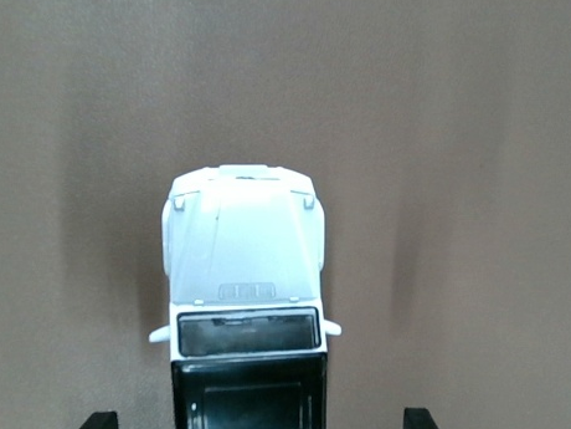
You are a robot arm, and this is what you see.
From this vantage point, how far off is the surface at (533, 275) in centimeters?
The depth is 19.2cm.
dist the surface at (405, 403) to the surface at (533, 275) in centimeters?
Straight line: 7.4cm.
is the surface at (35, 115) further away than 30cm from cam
no
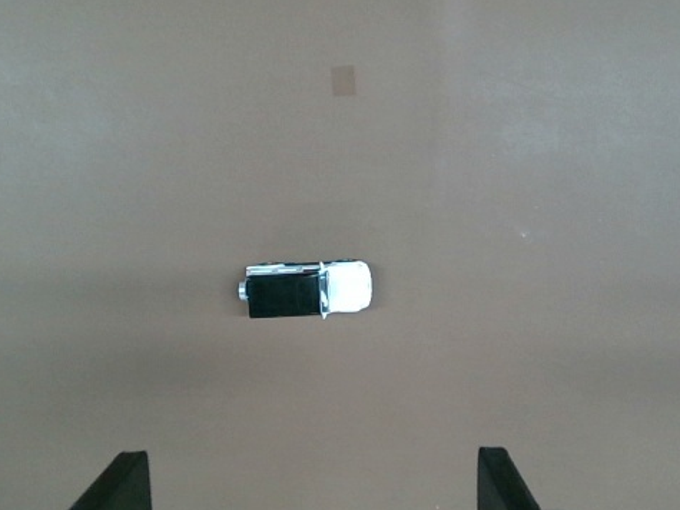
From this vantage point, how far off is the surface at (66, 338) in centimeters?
The depth is 59.5cm.
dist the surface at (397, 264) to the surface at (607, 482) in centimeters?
Straight line: 34.7cm.
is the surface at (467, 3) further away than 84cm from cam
no
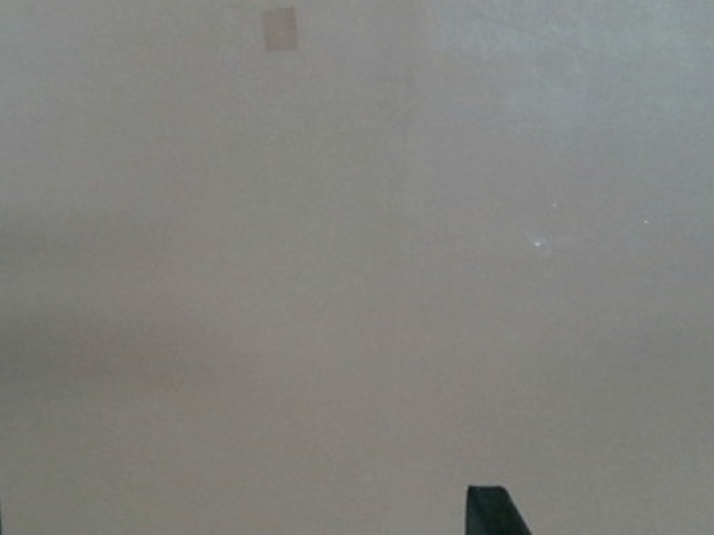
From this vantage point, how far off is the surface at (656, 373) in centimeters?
The depth is 62.7cm.
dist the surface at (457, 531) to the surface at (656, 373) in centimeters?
Straight line: 19.6cm.
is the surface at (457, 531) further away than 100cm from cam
no
